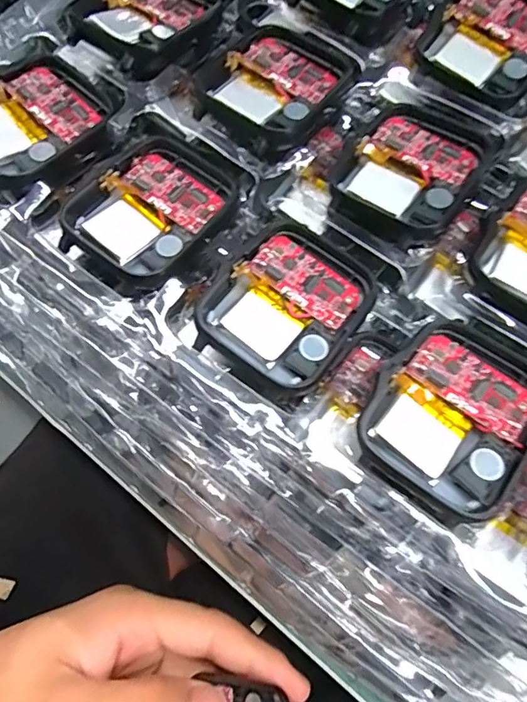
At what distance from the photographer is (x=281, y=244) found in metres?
0.134

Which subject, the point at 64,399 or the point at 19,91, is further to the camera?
the point at 64,399

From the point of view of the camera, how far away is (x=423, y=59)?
0.509 ft

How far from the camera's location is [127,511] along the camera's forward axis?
1.414ft

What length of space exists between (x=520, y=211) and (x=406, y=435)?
0.073 m

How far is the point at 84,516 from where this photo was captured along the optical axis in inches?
16.66

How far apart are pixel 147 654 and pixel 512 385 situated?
6.84 inches

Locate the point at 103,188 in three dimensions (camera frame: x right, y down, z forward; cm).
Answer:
(-4.7, -4.7, 14.1)

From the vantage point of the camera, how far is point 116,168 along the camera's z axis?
0.141 metres

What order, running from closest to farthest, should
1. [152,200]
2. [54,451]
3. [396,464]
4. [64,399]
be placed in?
[396,464], [152,200], [64,399], [54,451]

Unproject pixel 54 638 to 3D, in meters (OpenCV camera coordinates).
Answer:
(-0.079, 0.108, 0.182)

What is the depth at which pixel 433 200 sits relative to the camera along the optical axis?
0.448ft

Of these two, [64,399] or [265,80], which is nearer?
[265,80]

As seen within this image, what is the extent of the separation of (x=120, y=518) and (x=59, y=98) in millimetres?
366

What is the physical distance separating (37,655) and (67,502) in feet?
0.863

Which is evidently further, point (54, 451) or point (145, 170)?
point (54, 451)

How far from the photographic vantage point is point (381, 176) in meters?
0.143

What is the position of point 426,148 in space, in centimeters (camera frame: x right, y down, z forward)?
(4.9, -6.1, 14.5)

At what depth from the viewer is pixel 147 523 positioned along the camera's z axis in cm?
44.2

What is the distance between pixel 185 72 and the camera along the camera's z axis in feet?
0.502

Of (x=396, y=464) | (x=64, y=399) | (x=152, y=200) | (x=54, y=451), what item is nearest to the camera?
(x=396, y=464)

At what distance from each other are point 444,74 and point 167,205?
0.321 feet
